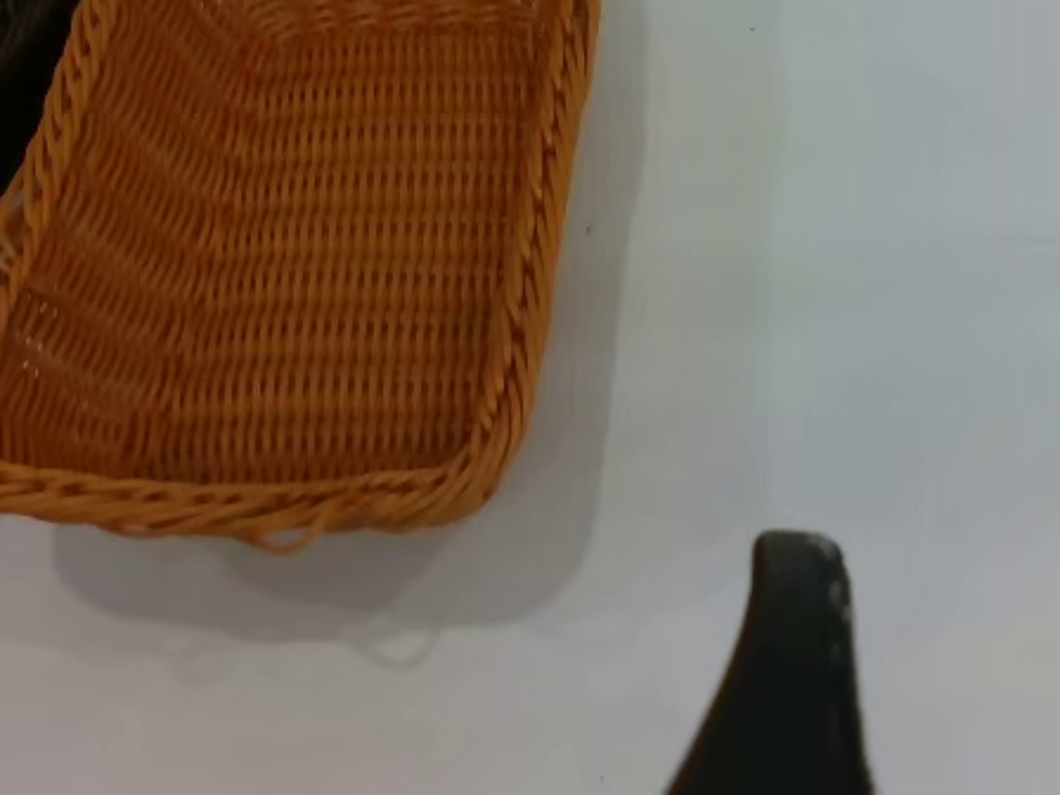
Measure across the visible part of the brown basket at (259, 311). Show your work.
Actual size ≈ 19.9 cm
Edges: (42, 128), (562, 216)
Apparent size = √((562 − 42)² + (216 − 128)²) = 527 px
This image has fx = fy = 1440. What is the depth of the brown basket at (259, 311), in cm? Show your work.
Distance from the camera = focal length × actual size ÷ apparent size = 1440 × 19.9 ÷ 527 = 54.4 cm
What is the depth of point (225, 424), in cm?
53.5
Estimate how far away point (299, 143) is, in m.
0.61
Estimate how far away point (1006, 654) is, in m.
0.47
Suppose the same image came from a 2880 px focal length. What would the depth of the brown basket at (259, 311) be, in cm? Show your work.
Distance from the camera = focal length × actual size ÷ apparent size = 2880 × 19.9 ÷ 527 = 108.8 cm
